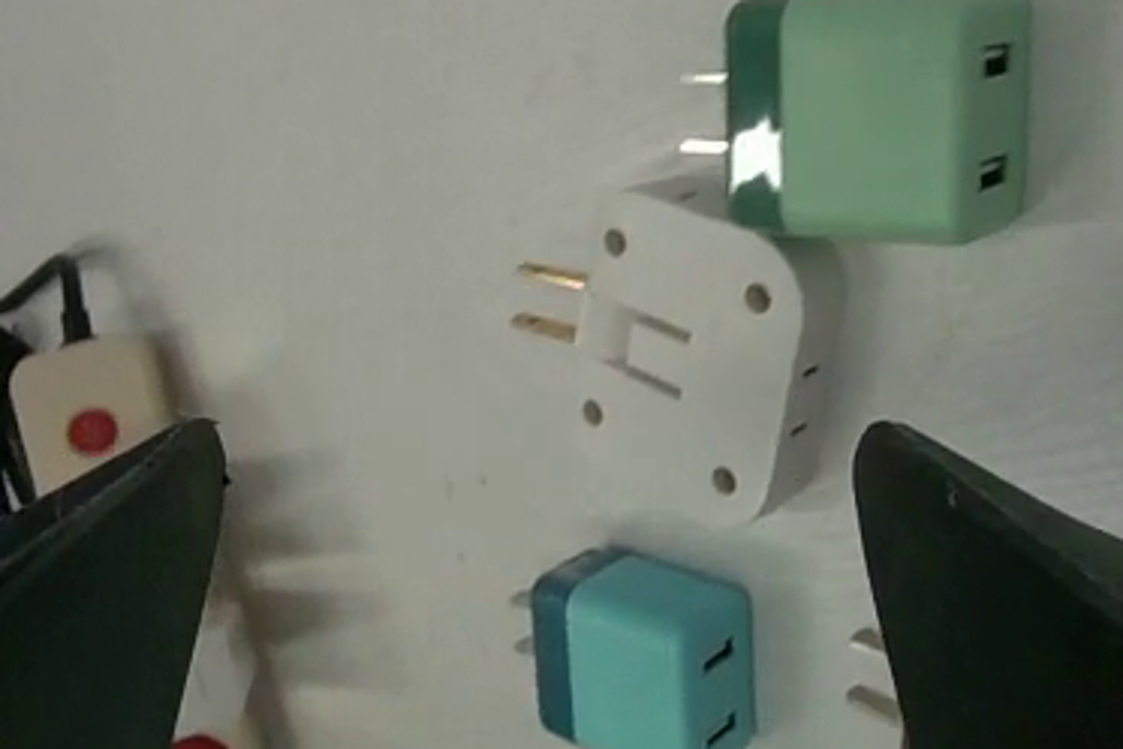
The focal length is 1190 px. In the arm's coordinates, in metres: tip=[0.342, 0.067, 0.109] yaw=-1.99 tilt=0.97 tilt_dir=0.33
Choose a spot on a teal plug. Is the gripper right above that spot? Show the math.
Teal plug: pixel (639, 642)
Spot straight below the gripper: (923, 316)
Gap right in the image ≈ -0.046 m
Gap up in the image ≈ -0.074 m
Image right, in the arm's axes = (cos(yaw), sin(yaw)) = (cos(-1.99), sin(-1.99)) = (-0.407, -0.913)
Image up, in the arm's axes = (-sin(yaw), cos(yaw)) = (0.913, -0.407)
Move = gap right · image right + gap up · image up = -0.046 · (-0.407, -0.913) + (-0.074) · (0.913, -0.407) = (-0.049, 0.072) m
Goal = tip + move = (0.342, 0.067) + (-0.049, 0.072) = (0.293, 0.139) m
Distance to move = √((-0.049)² + 0.072²) = 0.087 m
Lined up (within 0.02 m)? 0.087 ≥ 0.02, so no
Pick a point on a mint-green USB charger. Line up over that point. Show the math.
Mint-green USB charger: pixel (874, 106)
Spot straight below the gripper: (923, 316)
Gap right in the image ≈ 0.003 m
Gap up in the image ≈ 0.040 m
Image right, in the arm's axes = (cos(yaw), sin(yaw)) = (cos(-1.99), sin(-1.99)) = (-0.407, -0.913)
Image up, in the arm's axes = (-sin(yaw), cos(yaw)) = (0.913, -0.407)
Move = gap right · image right + gap up · image up = 0.003 · (-0.407, -0.913) + 0.040 · (0.913, -0.407) = (0.035, -0.019) m
Goal = tip + move = (0.342, 0.067) + (0.035, -0.019) = (0.377, 0.048) m
Distance to move = √(0.035² + (-0.019)²) = 0.040 m
Lined up before the move (within 0.02 m)? 0.040 ≥ 0.02, so no
